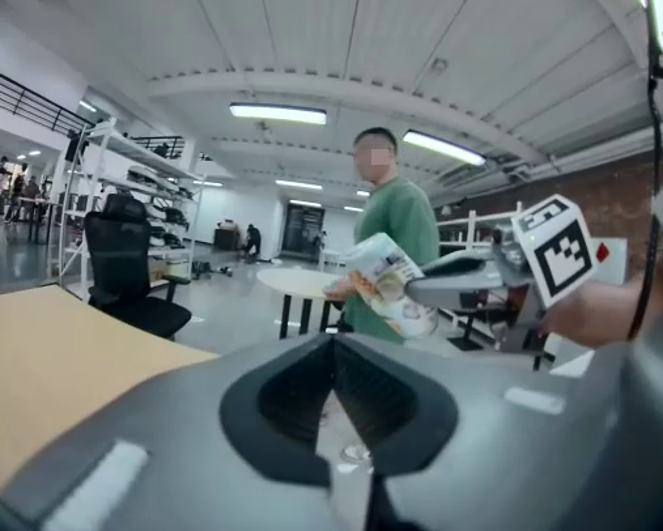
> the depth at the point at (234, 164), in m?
4.131 metres.
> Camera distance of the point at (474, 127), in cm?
165.3 centimetres.
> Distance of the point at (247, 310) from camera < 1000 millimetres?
Nope.
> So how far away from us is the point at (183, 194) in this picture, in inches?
92.2 inches.
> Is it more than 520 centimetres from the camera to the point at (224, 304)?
Nope.
